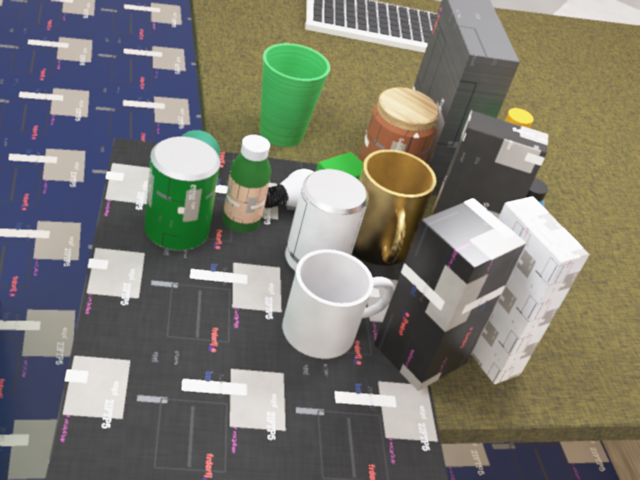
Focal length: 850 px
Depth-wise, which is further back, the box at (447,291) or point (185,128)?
point (185,128)
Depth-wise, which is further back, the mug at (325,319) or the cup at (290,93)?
the cup
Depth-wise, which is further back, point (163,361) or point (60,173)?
point (60,173)
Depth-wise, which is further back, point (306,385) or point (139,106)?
point (139,106)
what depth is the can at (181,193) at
0.897 meters
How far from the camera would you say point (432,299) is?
0.817 meters
